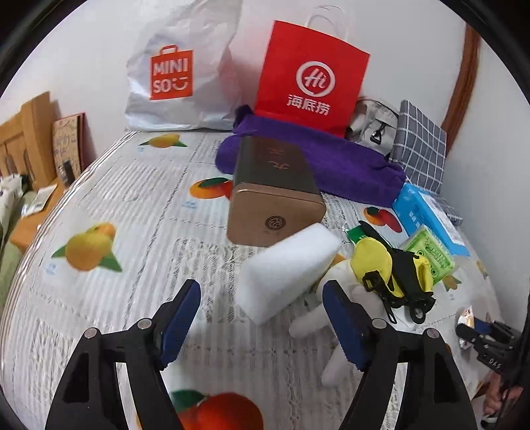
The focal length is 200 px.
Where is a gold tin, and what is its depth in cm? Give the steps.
Pixel: (274, 198)
Endpoints: (232, 187), (323, 200)
Size in the image = sqrt((323 - 232)**2 + (200 - 187)**2) = 92 px
Actual size ~ 7.6 cm
Depth = focal length * actual size / size in the image = 200 * 7.6 / 92 = 16.5 cm
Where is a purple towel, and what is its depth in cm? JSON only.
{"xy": [315, 155], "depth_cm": 37.9}
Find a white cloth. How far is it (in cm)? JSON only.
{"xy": [310, 324], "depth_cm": 13.1}
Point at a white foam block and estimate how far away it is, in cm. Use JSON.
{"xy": [288, 268], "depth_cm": 12.9}
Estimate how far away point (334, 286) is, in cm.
9.9
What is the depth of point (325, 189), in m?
0.28
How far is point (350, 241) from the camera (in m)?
0.23
